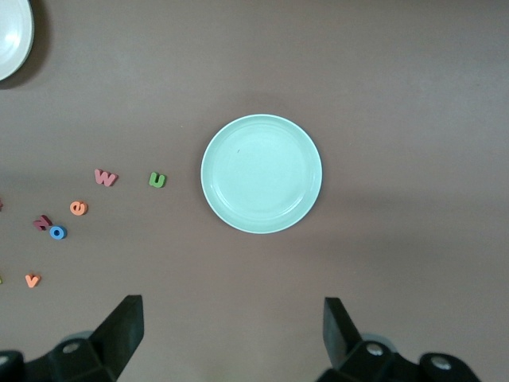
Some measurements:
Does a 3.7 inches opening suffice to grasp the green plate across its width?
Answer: no
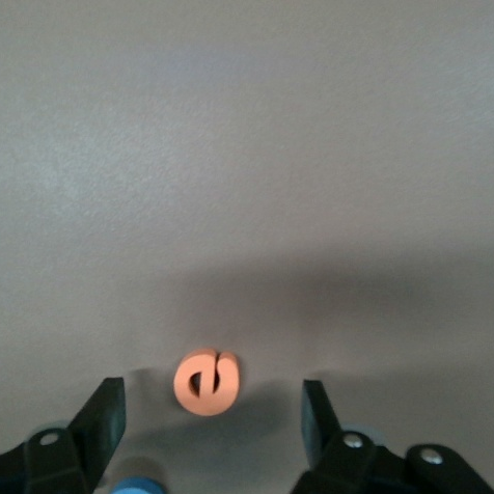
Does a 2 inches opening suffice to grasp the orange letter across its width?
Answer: yes
